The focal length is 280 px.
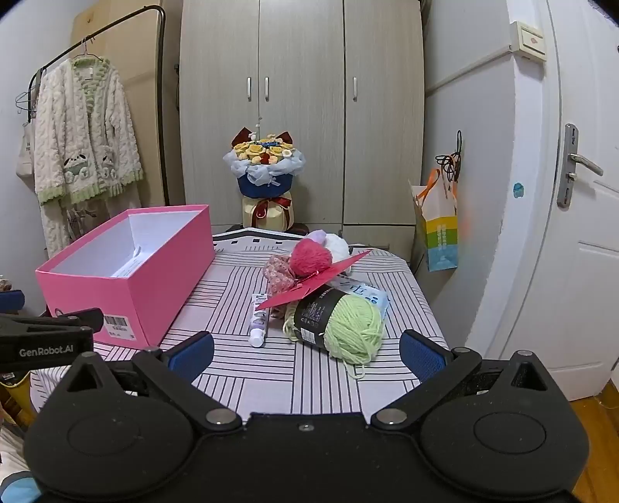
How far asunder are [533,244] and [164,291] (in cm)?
81.8

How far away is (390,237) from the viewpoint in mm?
1291

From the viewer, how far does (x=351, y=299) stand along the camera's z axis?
32.3cm

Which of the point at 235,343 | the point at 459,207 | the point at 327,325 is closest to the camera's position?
the point at 327,325

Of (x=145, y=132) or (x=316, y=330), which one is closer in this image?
(x=316, y=330)

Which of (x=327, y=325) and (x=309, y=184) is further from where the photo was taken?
(x=309, y=184)

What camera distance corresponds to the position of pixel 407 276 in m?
0.53

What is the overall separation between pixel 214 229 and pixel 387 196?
30.83 inches

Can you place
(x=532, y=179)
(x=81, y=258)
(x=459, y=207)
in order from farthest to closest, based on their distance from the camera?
(x=459, y=207) → (x=532, y=179) → (x=81, y=258)

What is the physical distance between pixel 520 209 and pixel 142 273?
2.546 ft

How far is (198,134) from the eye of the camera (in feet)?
3.50

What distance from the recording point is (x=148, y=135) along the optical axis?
114.9 cm

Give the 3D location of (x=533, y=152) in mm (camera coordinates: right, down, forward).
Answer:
(544, -276, 485)

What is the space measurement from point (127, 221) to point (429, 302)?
1.08 m

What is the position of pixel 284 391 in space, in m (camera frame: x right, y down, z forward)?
(-0.023, 0.131, 0.286)

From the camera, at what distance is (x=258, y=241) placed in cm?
66.3

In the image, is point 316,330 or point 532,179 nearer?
point 316,330

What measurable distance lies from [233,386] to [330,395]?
105 millimetres

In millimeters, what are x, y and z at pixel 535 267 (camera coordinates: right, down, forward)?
(620, -2, 598)

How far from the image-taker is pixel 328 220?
125.2cm

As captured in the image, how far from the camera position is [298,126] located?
3.509 feet

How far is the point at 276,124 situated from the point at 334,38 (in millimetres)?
455

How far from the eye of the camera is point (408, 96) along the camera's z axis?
1004 mm
